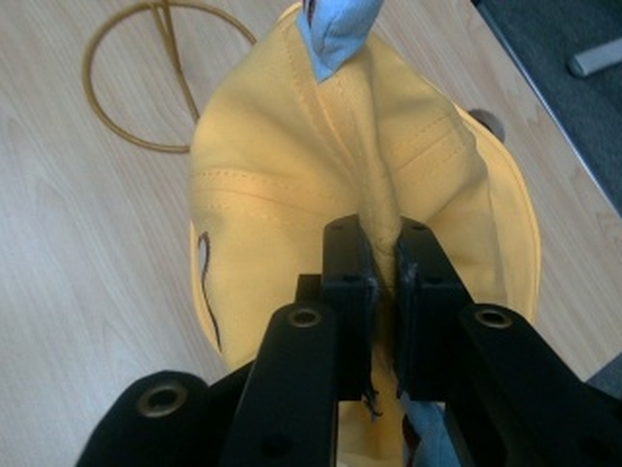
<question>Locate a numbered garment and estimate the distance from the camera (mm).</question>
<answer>There isn't a numbered garment in this view.</answer>
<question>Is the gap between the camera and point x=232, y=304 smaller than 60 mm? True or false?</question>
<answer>false</answer>
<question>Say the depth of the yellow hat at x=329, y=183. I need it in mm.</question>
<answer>About 130 mm.</answer>
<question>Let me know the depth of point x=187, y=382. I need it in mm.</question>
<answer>The depth is 62 mm.</answer>
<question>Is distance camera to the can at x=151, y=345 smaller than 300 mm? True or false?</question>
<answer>I can't spot any can.</answer>
